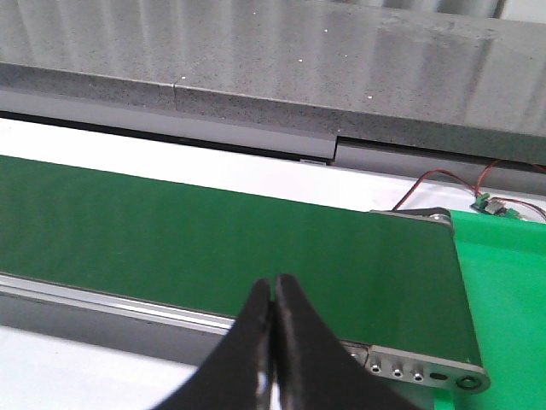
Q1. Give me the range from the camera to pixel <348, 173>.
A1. The camera is 23.3 inches from pixel <348, 173>.

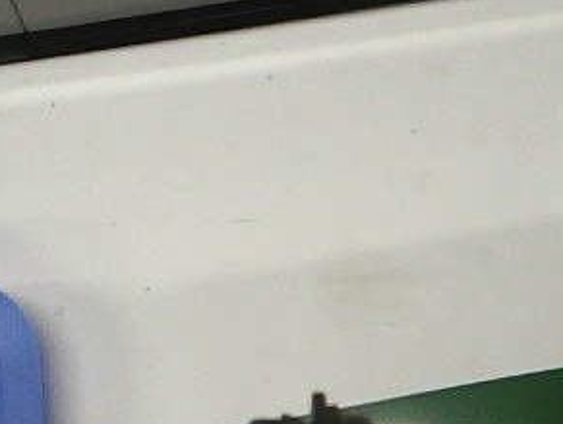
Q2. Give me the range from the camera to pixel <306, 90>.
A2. The camera is 16.8 inches from pixel <306, 90>.

